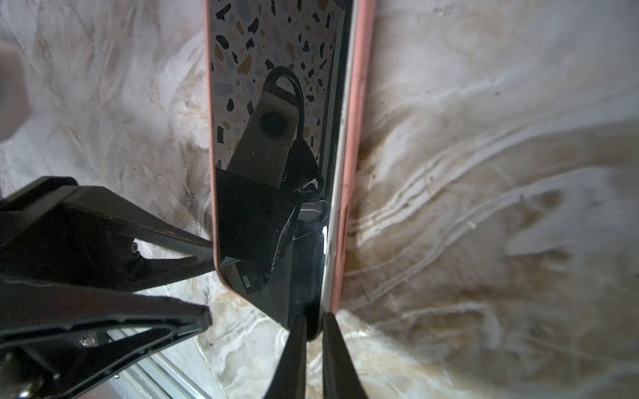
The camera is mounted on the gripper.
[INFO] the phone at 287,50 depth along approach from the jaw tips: 0.037 meters
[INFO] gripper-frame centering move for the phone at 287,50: 0.009 meters to the left; 0.096 meters up
